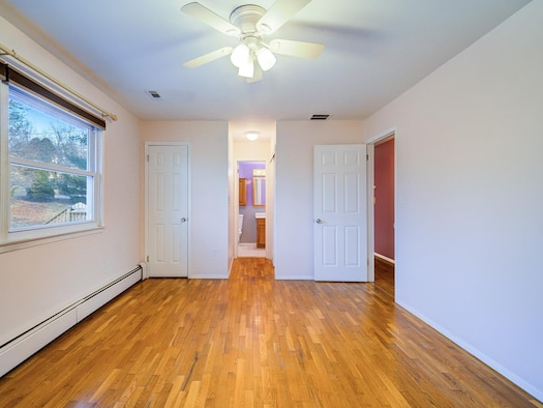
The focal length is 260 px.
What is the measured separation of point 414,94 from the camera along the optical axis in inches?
117

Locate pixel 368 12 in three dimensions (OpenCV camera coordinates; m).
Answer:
(0.64, -1.27, 1.79)

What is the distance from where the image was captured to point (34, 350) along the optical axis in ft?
6.31

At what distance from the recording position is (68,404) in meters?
1.50

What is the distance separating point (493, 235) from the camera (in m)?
2.10

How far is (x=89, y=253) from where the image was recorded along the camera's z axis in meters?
2.66

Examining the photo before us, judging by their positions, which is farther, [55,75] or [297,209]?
[297,209]

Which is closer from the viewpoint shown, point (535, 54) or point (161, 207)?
point (535, 54)

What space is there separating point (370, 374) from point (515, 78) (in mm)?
2251

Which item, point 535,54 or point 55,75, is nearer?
point 535,54

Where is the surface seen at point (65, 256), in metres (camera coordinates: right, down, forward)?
(-1.91, 0.48, 2.30)

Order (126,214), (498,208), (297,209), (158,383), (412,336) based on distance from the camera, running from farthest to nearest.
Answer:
(297,209), (126,214), (412,336), (498,208), (158,383)

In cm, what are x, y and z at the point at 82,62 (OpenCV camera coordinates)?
(-174, -130, 226)

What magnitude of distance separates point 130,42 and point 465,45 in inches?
105

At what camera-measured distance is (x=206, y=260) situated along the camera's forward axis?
414cm

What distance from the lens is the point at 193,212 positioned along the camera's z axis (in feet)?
13.5

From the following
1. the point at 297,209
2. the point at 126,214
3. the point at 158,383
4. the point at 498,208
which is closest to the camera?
the point at 158,383

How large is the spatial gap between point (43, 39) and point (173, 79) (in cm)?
105

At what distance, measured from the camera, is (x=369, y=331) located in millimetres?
2578

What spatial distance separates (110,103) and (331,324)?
3566mm

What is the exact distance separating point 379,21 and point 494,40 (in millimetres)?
886

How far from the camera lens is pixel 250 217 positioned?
7.46 meters

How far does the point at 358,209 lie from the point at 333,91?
1.82 meters
